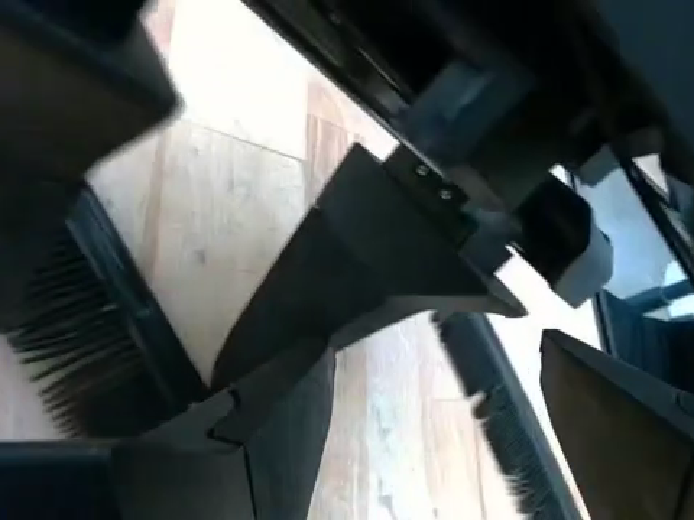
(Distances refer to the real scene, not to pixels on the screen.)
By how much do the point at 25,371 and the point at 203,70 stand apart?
0.096m

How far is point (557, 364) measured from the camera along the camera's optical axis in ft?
0.304

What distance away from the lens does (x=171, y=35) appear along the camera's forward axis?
145mm

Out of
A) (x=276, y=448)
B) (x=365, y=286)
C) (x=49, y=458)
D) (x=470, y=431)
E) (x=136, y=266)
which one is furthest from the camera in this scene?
(x=470, y=431)

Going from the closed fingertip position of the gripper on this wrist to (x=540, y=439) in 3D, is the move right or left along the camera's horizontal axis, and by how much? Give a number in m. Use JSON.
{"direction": "right", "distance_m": 0.059}

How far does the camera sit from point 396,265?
9.2 centimetres

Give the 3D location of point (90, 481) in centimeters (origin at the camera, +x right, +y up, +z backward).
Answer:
(-2.0, -1.7, -3.8)

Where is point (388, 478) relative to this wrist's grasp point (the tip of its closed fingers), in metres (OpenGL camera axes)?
(-0.008, -0.046, -0.032)

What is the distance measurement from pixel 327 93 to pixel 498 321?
11.4 centimetres

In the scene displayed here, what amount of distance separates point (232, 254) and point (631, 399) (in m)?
0.103

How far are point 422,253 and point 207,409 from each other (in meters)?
0.046

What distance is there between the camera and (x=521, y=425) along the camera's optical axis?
0.593 feet

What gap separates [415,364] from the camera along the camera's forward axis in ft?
0.522

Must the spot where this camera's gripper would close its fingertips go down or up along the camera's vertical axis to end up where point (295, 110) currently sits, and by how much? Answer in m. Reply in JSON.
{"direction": "up", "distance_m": 0.072}

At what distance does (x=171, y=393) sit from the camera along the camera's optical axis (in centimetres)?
11.4

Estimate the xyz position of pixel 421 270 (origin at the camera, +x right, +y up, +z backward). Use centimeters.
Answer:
(1.5, -0.2, -9.0)

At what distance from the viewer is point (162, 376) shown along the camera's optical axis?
0.375ft

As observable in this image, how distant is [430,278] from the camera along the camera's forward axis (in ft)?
0.294

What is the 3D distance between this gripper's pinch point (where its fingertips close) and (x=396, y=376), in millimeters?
49

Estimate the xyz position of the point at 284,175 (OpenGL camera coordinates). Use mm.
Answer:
(-20, 27, -153)

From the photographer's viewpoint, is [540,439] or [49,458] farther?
[540,439]

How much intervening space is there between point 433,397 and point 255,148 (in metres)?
0.101

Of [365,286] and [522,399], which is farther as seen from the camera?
[522,399]

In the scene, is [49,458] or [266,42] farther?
[266,42]

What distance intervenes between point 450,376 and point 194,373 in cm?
9.0

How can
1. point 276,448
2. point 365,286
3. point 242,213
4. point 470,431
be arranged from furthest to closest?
point 470,431, point 242,213, point 365,286, point 276,448

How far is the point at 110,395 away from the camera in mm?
107
